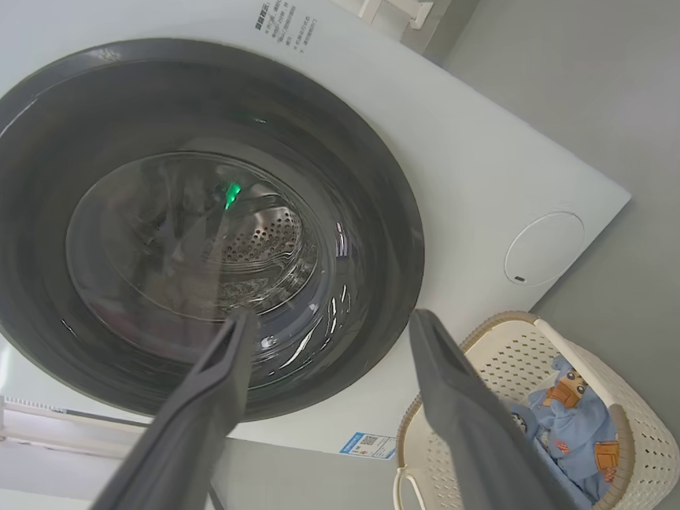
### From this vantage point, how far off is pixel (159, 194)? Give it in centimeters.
~40.0 cm

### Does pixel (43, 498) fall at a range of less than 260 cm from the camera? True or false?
true

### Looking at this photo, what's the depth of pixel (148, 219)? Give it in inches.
~16.4 in

